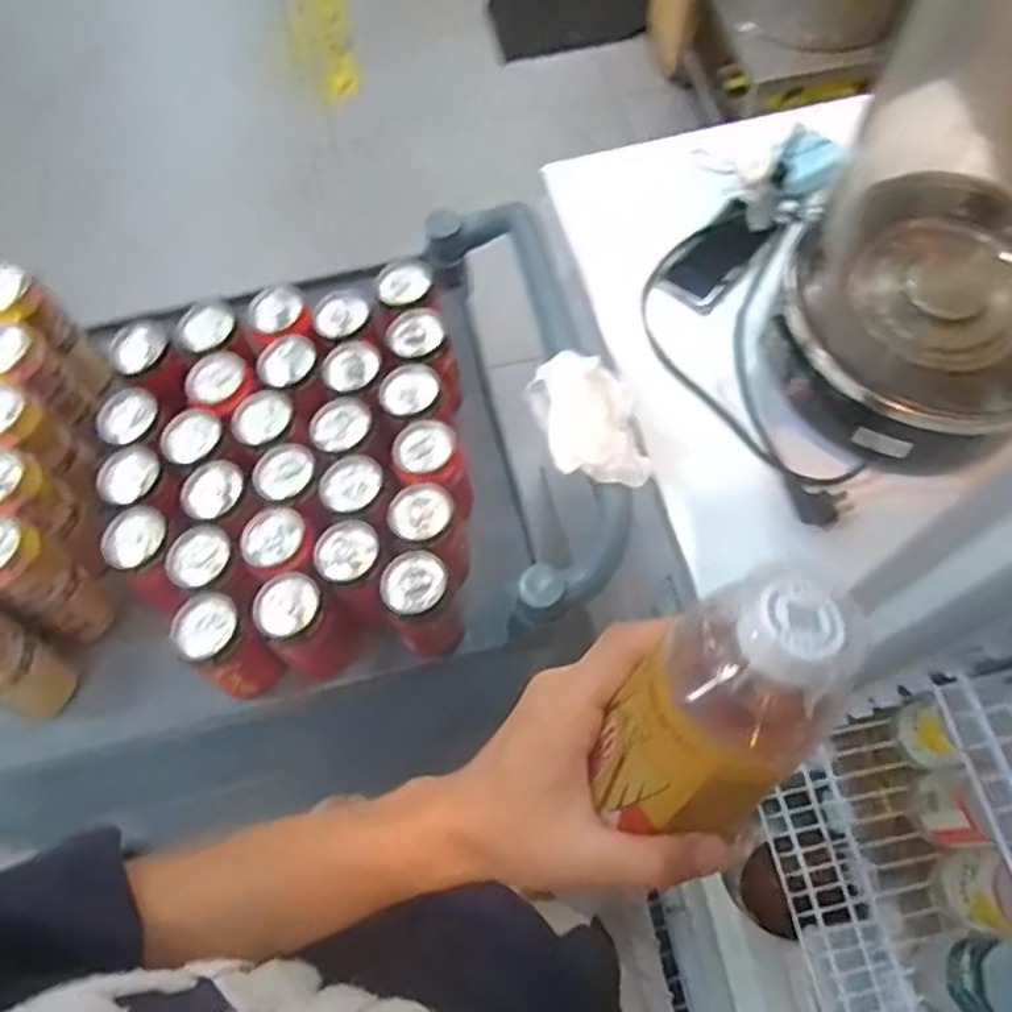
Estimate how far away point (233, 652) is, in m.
0.688
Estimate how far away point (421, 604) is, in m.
0.707
